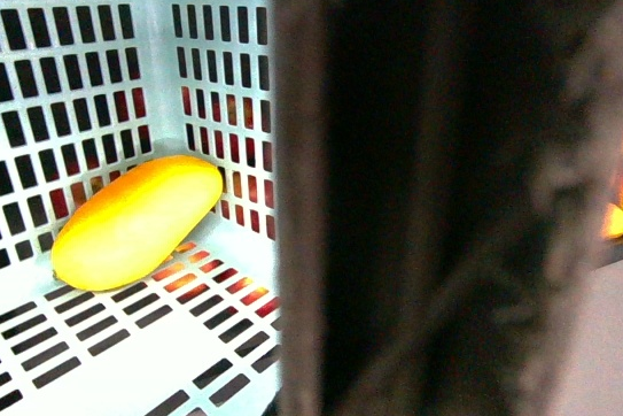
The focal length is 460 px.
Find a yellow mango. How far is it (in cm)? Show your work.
Pixel: (119, 237)
Edges: (64, 281), (209, 163)
Size in pixels = √((209 − 64)² + (281 − 163)²) = 187 px
Real size ≈ 11.5 cm
Depth = focal length × real size / size in pixels = 460 × 11.5 / 187 = 28.3 cm
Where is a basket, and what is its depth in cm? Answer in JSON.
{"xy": [109, 33], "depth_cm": 28.5}
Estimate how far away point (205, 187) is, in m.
0.312
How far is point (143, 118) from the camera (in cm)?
31.8
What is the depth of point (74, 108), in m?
0.283
